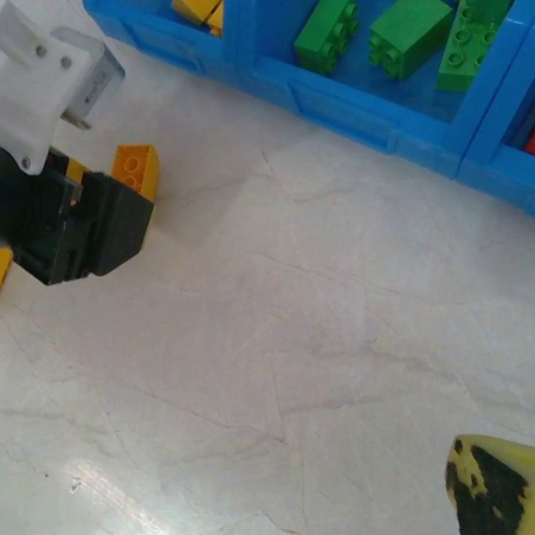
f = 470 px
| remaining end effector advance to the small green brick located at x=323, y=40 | 11.2 inches |
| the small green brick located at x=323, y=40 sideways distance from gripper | 2.9 inches to the right |
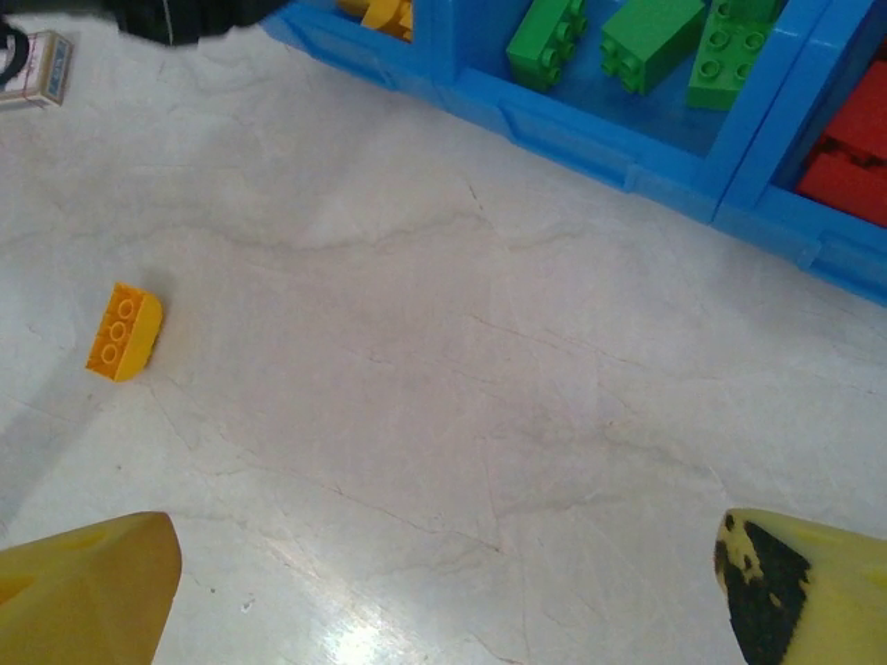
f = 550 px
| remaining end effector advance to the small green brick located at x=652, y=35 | 9.5 inches |
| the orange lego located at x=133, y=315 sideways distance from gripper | 8.2 inches to the left |
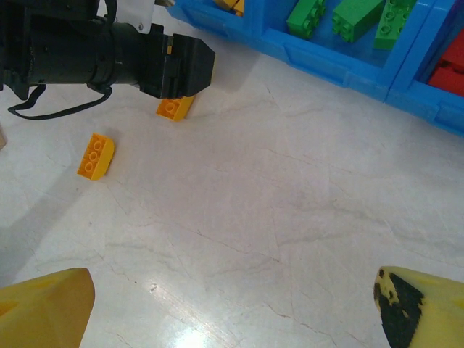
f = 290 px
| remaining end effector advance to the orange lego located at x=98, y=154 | 12.0 inches |
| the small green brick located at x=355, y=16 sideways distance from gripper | 5.1 inches to the right |
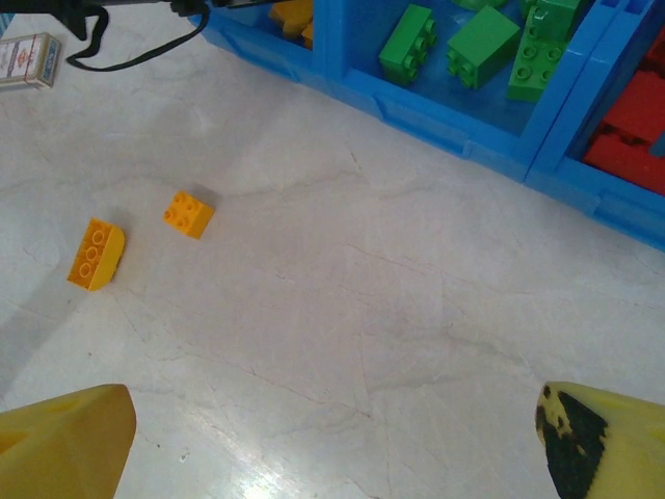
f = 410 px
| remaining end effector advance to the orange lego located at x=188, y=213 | 10.3 inches |
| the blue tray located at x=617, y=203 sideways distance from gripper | 6.2 inches to the right |
